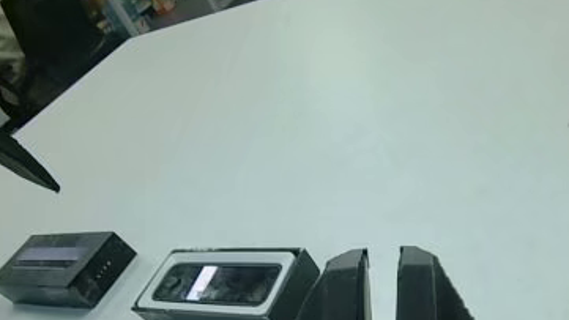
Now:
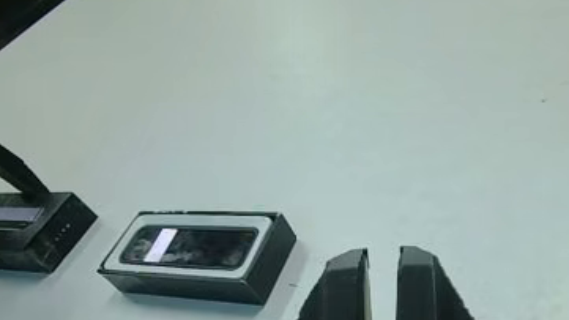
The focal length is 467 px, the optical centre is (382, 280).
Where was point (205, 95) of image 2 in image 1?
[239, 134]
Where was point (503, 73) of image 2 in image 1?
[528, 98]
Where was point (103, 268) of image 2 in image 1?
[136, 306]
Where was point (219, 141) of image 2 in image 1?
[250, 177]
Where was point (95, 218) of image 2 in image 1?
[134, 255]
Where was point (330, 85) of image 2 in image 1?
[356, 119]
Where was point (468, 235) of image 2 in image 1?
[493, 265]
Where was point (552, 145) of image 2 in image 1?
out of view
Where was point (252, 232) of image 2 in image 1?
[276, 268]
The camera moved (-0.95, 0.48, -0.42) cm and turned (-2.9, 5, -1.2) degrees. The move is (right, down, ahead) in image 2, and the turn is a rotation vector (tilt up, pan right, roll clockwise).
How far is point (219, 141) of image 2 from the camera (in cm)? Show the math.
Same point in image 1: (250, 177)
Lens distortion: small
Without the rotation = (250, 177) rotated by (2.9, -5, 1.2) degrees = (205, 145)
Parallax in x = 205 - 219 = -14 px
Pixels from centre = 205 - 382 = -177 px
Depth = (focal length · move right - pixels from centre · move ahead) / parallax = (467 · (-0.95) - (-177) · (-0.42)) / (-14) = (-443.65 - 74.34) / (-14) = -517.99 / (-14) = 37.0 cm
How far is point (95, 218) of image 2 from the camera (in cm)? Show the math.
Same point in image 1: (134, 255)
Lens distortion: small
Without the rotation = (134, 255) rotated by (2.9, -5, 1.2) degrees = (79, 223)
Parallax in x = 79 - 95 = -16 px
Pixels from centre = 79 - 382 = -303 px
Depth = (focal length · move right - pixels from centre · move ahead) / parallax = (467 · (-0.95) - (-303) · (-0.42)) / (-16) = (-443.65 - 127.26) / (-16) = -570.91 / (-16) = 35.7 cm
